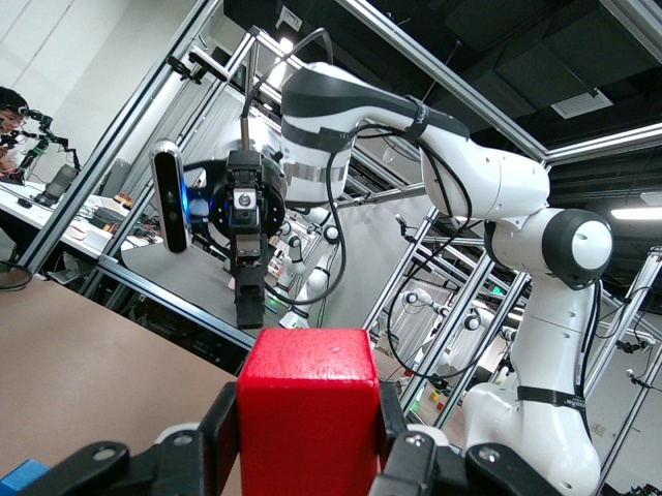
What's the spatial distance between the red block at (306,402) and point (222,180)?
=> approximately 0.292 meters
Which one is closer up, the red block at (306,402) or point (150,97)?
=> the red block at (306,402)
What distance is point (71,193) from the camera at?
=> approximately 1.059 meters
Point (190,379) vs point (5,353): is the first one nearer the camera? Return a boolean.
=> false
Which of these is closer to the viewer: point (120,275) or point (222,180)?
=> point (222,180)
what is distance between point (71,193) and point (190,379)
=> approximately 0.587 meters
depth of point (451,87)
=> approximately 1.338 meters
